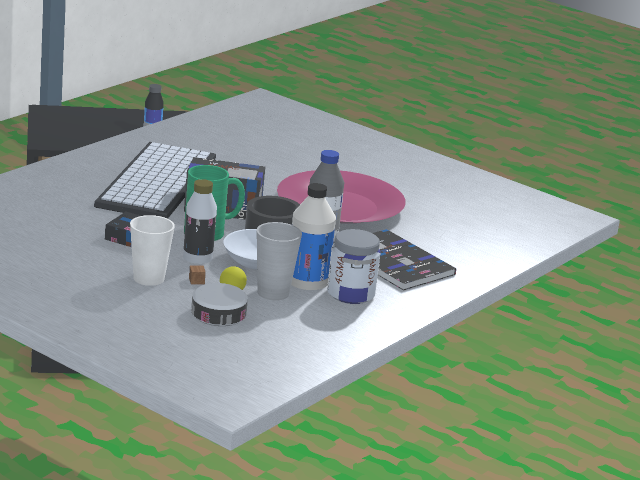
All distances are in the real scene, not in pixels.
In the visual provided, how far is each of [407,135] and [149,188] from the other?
303.5 centimetres

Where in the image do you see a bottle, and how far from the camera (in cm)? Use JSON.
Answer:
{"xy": [314, 239], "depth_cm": 276.7}

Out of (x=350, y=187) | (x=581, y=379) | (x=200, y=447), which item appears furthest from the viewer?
(x=581, y=379)

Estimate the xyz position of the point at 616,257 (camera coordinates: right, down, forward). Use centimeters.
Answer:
(89.1, 5.3, 527.9)

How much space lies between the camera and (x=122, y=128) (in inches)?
174.75

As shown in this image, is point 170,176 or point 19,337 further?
point 170,176

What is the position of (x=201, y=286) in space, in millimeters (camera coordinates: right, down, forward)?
(-182, 71, 2700)

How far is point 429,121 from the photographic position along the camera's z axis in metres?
6.18

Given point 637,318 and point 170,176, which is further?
point 637,318

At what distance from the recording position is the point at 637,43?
23.795 feet

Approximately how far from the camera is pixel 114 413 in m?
4.17

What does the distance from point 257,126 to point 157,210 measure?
0.50 m

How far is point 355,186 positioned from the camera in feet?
10.45

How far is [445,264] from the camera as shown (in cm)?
291.3

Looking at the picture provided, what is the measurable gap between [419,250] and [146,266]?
1.595 ft

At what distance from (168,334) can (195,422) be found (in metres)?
0.23

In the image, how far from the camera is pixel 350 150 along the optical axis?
11.052ft

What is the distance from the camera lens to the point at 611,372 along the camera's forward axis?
15.120 feet
